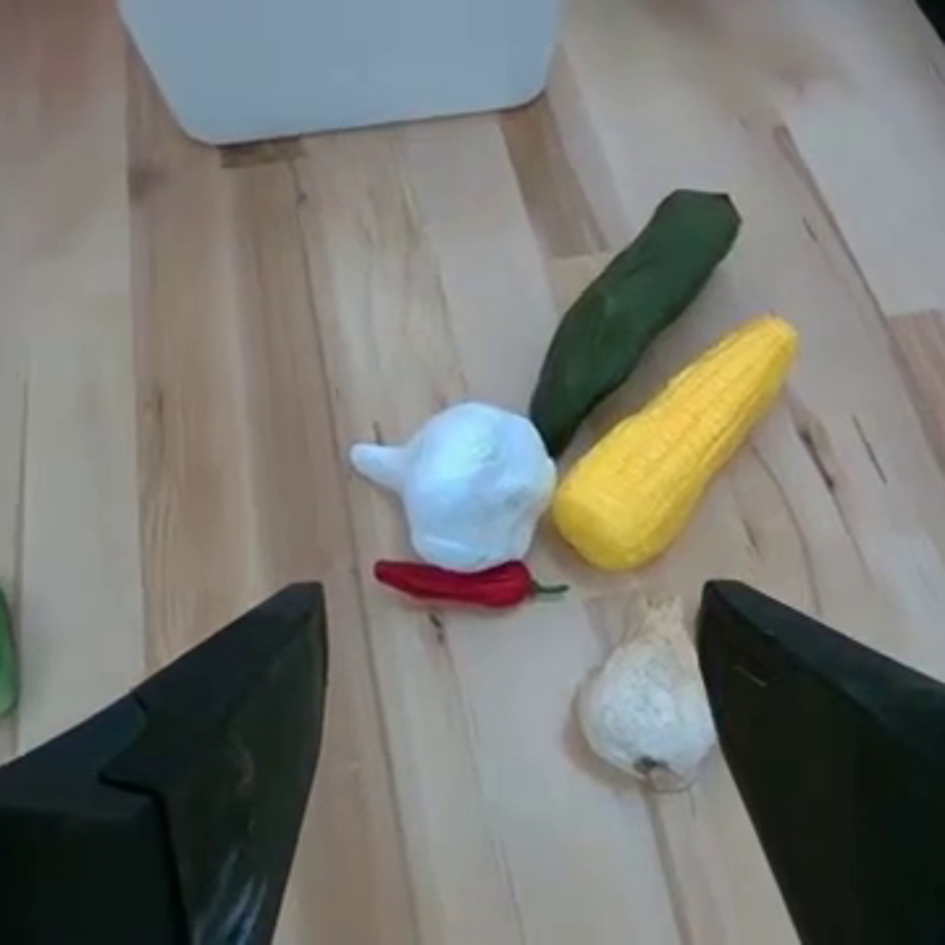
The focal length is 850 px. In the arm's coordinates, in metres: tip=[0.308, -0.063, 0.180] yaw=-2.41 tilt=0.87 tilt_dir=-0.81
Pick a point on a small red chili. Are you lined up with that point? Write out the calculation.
Small red chili: at (497, 589)
Spot straight below the gripper: (486, 823)
Offset right in the image ≈ 0.005 m
Offset up in the image ≈ 0.073 m
Image right, in the arm's axes = (cos(yaw), sin(yaw)) = (cos(-2.41), sin(-2.41)) = (-0.744, -0.668)
Image up, in the arm's axes = (-sin(yaw), cos(yaw)) = (0.668, -0.744)
Move = offset right × image right + offset up × image up = 0.005 × (-0.744, -0.668) + 0.073 × (0.668, -0.744) = (0.045, -0.058) m
New position = tip + move = (0.308, -0.063) + (0.045, -0.058) = (0.353, -0.121) m
Length of the move = √(0.045² + (-0.058)²) = 0.073 m
Lined up (within 0.02 m)? 0.073 ≥ 0.02, so no
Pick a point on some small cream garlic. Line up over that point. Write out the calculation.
Small cream garlic: at (468, 473)
Spot straight below the gripper: (486, 823)
Offset right in the image ≈ -0.005 m
Offset up in the image ≈ 0.095 m
Image right, in the arm's axes = (cos(yaw), sin(yaw)) = (cos(-2.41), sin(-2.41)) = (-0.744, -0.668)
Image up, in the arm's axes = (-sin(yaw), cos(yaw)) = (0.668, -0.744)
Move = offset right × image right + offset up × image up = -0.005 × (-0.744, -0.668) + 0.095 × (0.668, -0.744) = (0.067, -0.067) m
New position = tip + move = (0.308, -0.063) + (0.067, -0.067) = (0.375, -0.130) m
Length of the move = √(0.067² + (-0.067)²) = 0.095 m
Lined up already (within 0.02 m)? 0.095 ≥ 0.02, so no
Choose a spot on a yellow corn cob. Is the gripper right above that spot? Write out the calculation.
Yellow corn cob: at (631, 486)
Spot straight below the gripper: (486, 823)
Offset right in the image ≈ 0.050 m
Offset up in the image ≈ 0.099 m
Image right, in the arm's axes = (cos(yaw), sin(yaw)) = (cos(-2.41), sin(-2.41)) = (-0.744, -0.668)
Image up, in the arm's axes = (-sin(yaw), cos(yaw)) = (0.668, -0.744)
Move = offset right × image right + offset up × image up = 0.050 × (-0.744, -0.668) + 0.099 × (0.668, -0.744) = (0.029, -0.107) m
New position = tip + move = (0.308, -0.063) + (0.029, -0.107) = (0.337, -0.170) m
Length of the move = √(0.029² + (-0.107)²) = 0.111 m
Lined up (within 0.02 m)? 0.111 ≥ 0.02, so no
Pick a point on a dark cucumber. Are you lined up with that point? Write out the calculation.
Dark cucumber: at (639, 297)
Spot straight below the gripper: (486, 823)
Offset right in the image ≈ 0.060 m
Offset up in the image ≈ 0.180 m
Image right, in the arm's axes = (cos(yaw), sin(yaw)) = (cos(-2.41), sin(-2.41)) = (-0.744, -0.668)
Image up, in the arm's axes = (-sin(yaw), cos(yaw)) = (0.668, -0.744)
Move = offset right × image right + offset up × image up = 0.060 × (-0.744, -0.668) + 0.180 × (0.668, -0.744) = (0.076, -0.174) m
New position = tip + move = (0.308, -0.063) + (0.076, -0.174) = (0.384, -0.237) m
Length of the move = √(0.076² + (-0.174)²) = 0.190 m
Lined up (within 0.02 m)? 0.190 ≥ 0.02, so no
